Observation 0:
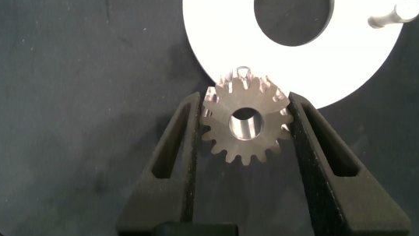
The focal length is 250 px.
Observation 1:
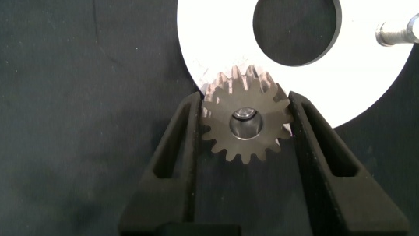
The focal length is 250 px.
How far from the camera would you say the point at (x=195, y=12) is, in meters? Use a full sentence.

Measured from the camera, the point at (x=195, y=12) is 0.141 metres away.

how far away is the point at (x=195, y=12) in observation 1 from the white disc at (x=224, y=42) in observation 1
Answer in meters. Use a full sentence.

Measured point to point, the white disc at (x=224, y=42) in observation 1 and the point at (x=195, y=12) in observation 1 are 0.023 metres apart.

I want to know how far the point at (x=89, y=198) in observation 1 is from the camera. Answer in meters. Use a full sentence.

The point at (x=89, y=198) in observation 1 has a depth from the camera of 0.188 metres.

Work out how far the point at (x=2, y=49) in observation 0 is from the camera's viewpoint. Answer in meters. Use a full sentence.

Relative to the camera, the point at (x=2, y=49) in observation 0 sits at a depth of 0.180 metres.

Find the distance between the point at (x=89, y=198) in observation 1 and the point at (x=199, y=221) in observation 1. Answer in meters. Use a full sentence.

Measured in 3D, the distance from the point at (x=89, y=198) in observation 1 to the point at (x=199, y=221) in observation 1 is 0.082 metres.

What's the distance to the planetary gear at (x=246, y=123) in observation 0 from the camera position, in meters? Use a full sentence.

Looking through the camera, the planetary gear at (x=246, y=123) in observation 0 is about 0.123 metres away.

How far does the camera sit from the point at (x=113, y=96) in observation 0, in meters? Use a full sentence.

From the lens, the point at (x=113, y=96) in observation 0 is about 0.182 metres away.

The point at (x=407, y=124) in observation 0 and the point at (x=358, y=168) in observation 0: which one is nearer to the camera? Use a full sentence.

From the camera's viewpoint, the closer of the point at (x=407, y=124) in observation 0 and the point at (x=358, y=168) in observation 0 is the point at (x=358, y=168) in observation 0.

